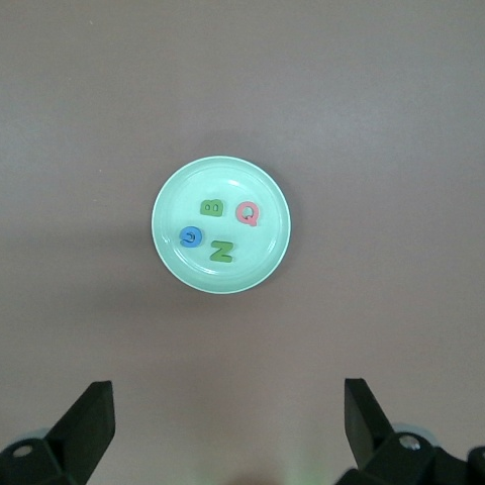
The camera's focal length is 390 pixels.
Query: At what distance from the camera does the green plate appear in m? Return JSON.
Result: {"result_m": 0.58}
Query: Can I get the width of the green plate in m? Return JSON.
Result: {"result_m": 0.20}
